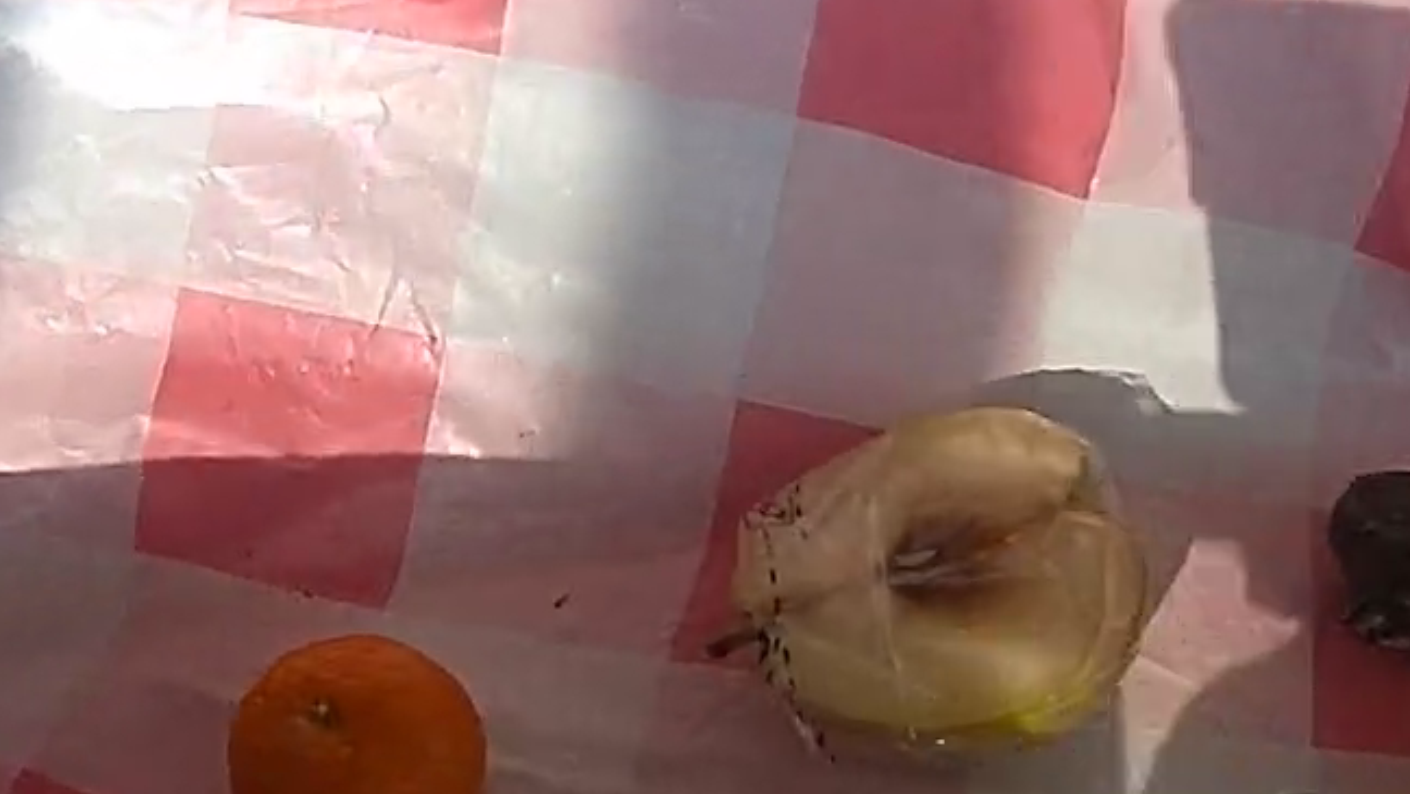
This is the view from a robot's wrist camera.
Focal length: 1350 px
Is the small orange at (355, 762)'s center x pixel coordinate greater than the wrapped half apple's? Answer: No
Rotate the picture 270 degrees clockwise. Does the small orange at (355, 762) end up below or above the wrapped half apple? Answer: Below
